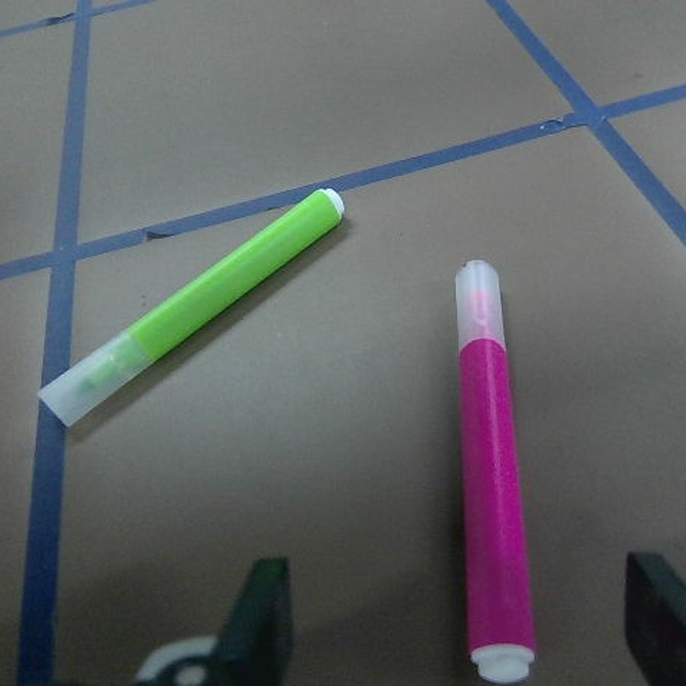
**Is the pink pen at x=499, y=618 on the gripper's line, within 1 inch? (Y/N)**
Y.

